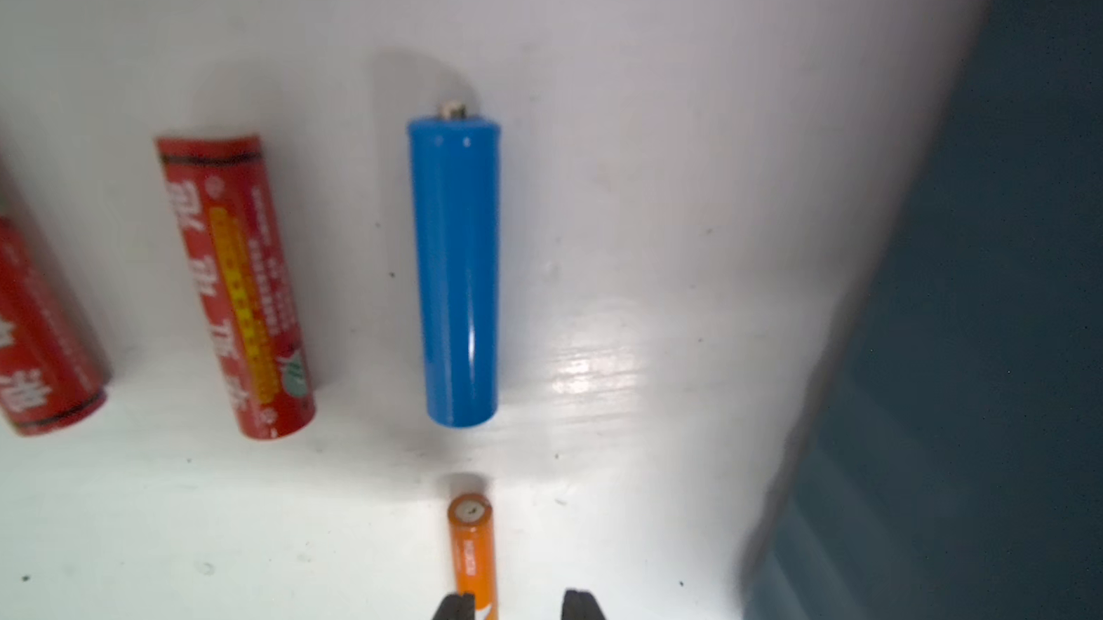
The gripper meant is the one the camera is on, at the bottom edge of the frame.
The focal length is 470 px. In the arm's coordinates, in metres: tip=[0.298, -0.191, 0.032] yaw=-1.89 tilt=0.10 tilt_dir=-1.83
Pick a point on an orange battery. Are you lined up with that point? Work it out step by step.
Orange battery: at (474, 566)
Spot straight below the gripper: (515, 521)
Gap right in the picture ≈ -0.010 m
Gap up in the picture ≈ -0.004 m
Picture right, in the arm's axes = (cos(yaw), sin(yaw)) = (cos(-1.89), sin(-1.89)) = (-0.314, -0.949)
Picture up, in the arm's axes = (-sin(yaw), cos(yaw)) = (0.949, -0.314)
Move = gap right × picture right + gap up × picture up = -0.010 × (-0.314, -0.949) + (-0.004) × (0.949, -0.314) = (-0.001, 0.011) m
Target = tip + move = (0.298, -0.191) + (-0.001, 0.011) = (0.297, -0.180) m
Distance to move = √((-0.001)² + 0.011²) = 0.011 m
Lined up (within 0.02 m)? 0.011 < 0.02, so yes
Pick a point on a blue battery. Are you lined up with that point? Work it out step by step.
Blue battery: at (454, 268)
Spot straight below the gripper: (515, 521)
Gap right in the picture ≈ -0.010 m
Gap up in the picture ≈ 0.066 m
Picture right, in the arm's axes = (cos(yaw), sin(yaw)) = (cos(-1.89), sin(-1.89)) = (-0.314, -0.949)
Picture up, in the arm's axes = (-sin(yaw), cos(yaw)) = (0.949, -0.314)
Move = gap right × picture right + gap up × picture up = -0.010 × (-0.314, -0.949) + 0.066 × (0.949, -0.314) = (0.066, -0.011) m
Target = tip + move = (0.298, -0.191) + (0.066, -0.011) = (0.364, -0.202) m
Distance to move = √(0.066² + (-0.011)²) = 0.067 m
Lined up (within 0.02 m)? 0.067 ≥ 0.02, so no
